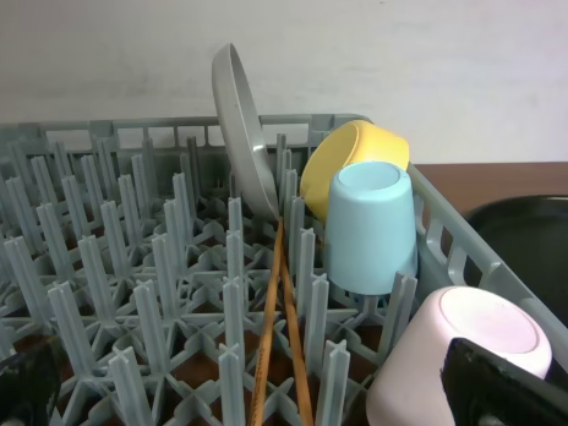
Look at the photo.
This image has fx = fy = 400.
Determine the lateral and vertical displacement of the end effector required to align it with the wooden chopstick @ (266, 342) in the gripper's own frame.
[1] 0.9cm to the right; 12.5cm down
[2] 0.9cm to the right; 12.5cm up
1

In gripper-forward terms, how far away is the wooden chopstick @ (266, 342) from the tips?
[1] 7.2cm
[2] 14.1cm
2

